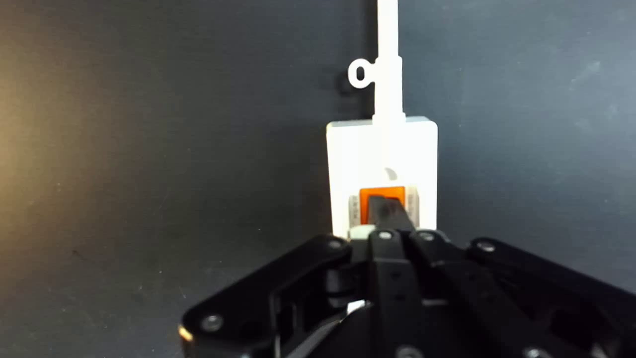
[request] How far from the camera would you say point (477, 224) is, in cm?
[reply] 21.3
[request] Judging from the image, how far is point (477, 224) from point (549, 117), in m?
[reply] 0.070
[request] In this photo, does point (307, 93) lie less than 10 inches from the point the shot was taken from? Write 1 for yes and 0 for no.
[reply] 1
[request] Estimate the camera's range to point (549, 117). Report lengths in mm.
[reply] 197
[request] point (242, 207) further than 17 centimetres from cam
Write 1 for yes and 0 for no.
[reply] 1
